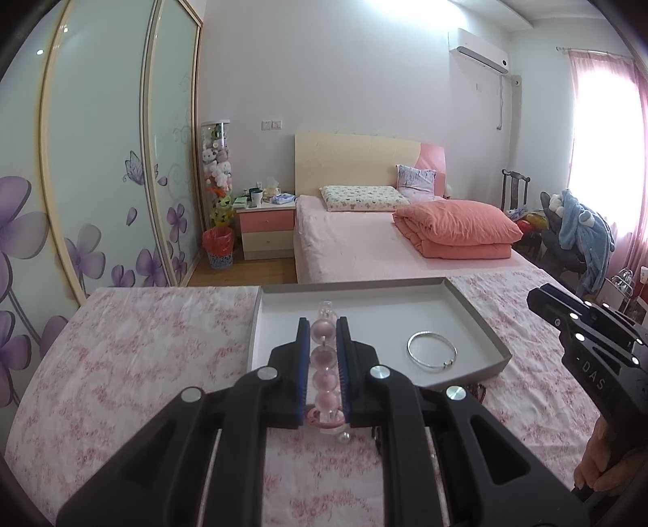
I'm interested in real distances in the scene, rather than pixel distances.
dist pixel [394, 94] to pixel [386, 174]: 0.81 m.
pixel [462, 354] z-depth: 0.29 m.
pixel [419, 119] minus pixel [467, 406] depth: 1.95 m.
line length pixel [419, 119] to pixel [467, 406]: 2.60 m.
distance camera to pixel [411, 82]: 1.81 m.
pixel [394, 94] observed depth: 1.86 m.
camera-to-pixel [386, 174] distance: 2.14 m.
